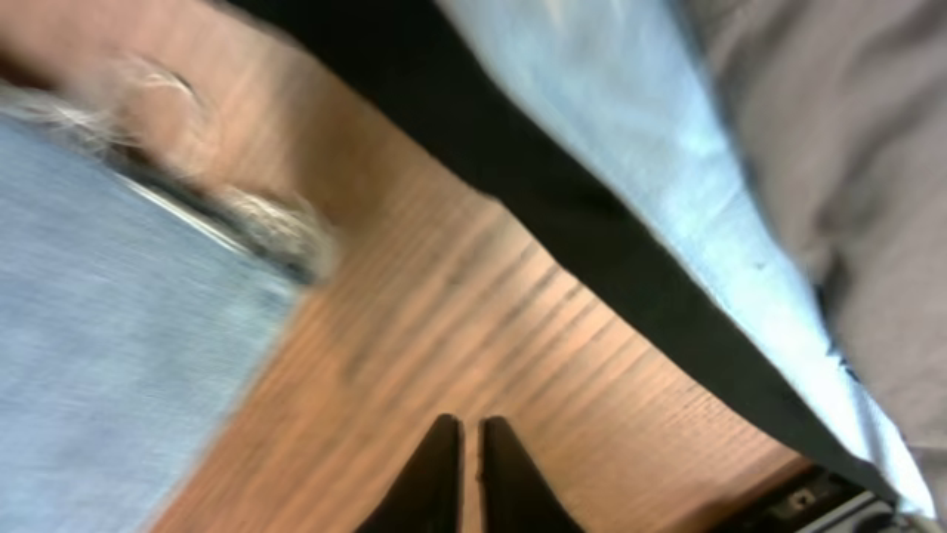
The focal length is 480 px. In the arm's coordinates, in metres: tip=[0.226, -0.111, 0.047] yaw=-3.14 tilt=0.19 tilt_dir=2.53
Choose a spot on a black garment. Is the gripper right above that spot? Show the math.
Black garment: at (389, 45)
Going straight down, the gripper lands at: (440, 287)
Offset right in the image ≈ -0.009 m
Offset up in the image ≈ 0.066 m
Image right, in the arm's axes = (cos(yaw), sin(yaw)) = (cos(-3.14), sin(-3.14)) = (-1.000, -0.002)
Image up, in the arm's axes = (-sin(yaw), cos(yaw)) = (0.002, -1.000)
Move = offset right × image right + offset up × image up = -0.009 × (-1.000, -0.002) + 0.066 × (0.002, -1.000) = (0.009, -0.066) m
Goal = tip + move = (0.226, -0.111) + (0.009, -0.066) = (0.235, -0.177) m
Length of the move = √(0.009² + (-0.066)²) = 0.067 m
Lined up (within 0.02 m)? 0.067 ≥ 0.02, so no
